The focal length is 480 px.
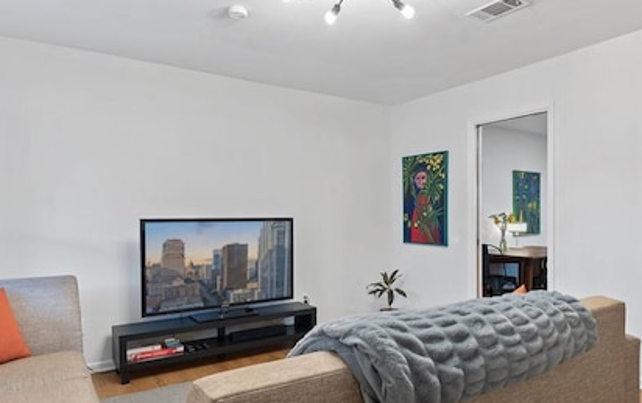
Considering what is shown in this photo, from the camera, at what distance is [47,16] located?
10.5ft

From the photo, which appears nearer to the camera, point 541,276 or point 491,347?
point 491,347

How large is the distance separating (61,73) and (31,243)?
4.15 ft

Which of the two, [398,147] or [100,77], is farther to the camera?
[398,147]

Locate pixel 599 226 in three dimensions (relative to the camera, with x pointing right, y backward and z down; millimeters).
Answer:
(2032, -3340, 183)

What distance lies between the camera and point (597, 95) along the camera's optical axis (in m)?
3.40

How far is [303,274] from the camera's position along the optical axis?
474cm

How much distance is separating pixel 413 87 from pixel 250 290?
2459 mm

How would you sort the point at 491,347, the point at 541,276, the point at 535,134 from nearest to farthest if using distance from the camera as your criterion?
the point at 491,347, the point at 541,276, the point at 535,134

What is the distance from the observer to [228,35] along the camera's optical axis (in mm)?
3420

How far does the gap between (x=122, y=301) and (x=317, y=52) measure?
247cm

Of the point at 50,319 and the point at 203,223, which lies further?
the point at 203,223

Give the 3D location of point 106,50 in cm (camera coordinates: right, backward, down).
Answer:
(-158, -381, -111)

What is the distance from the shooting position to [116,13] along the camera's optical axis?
3.12m

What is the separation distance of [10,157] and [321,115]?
266 cm

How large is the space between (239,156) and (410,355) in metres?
3.57

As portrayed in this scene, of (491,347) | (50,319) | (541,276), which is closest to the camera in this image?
(491,347)

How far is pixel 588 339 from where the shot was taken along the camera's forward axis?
5.01ft

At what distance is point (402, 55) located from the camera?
12.3 feet

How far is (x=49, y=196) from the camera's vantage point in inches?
144

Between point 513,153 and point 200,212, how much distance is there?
3.76 metres

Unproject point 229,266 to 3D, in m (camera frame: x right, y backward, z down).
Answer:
(-0.76, -4.06, 0.56)

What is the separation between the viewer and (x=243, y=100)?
4503 millimetres
